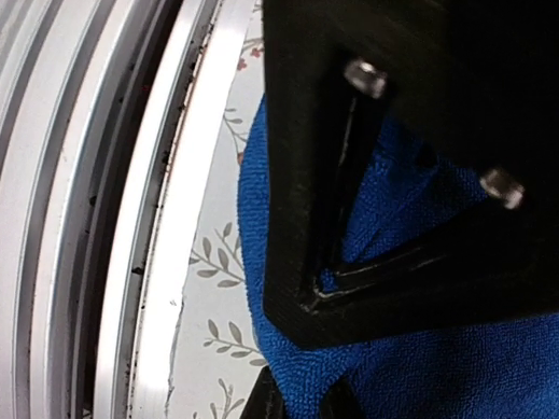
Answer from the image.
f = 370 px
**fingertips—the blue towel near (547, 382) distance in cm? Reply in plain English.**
Straight-line range from the fingertips to the blue towel near (547, 382): 8.8 cm.

